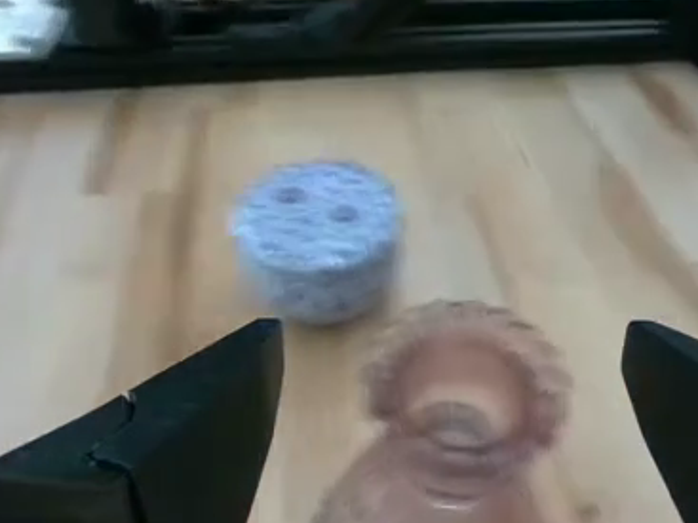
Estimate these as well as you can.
Measured from the camera, point (674, 97) is 34.5 cm away.
Measured from the camera, point (84, 297) is 25.0 cm away.
Measured from the camera, point (322, 487) is 19.3 cm away.
Measured from the camera, point (33, 120) is 33.7 cm away.
Measured from the camera, point (478, 174) is 29.9 cm away.
Measured from the camera, point (181, 44) is 35.6 cm away.
Seen from the camera, point (639, 18) lies at a depth of 38.8 cm.
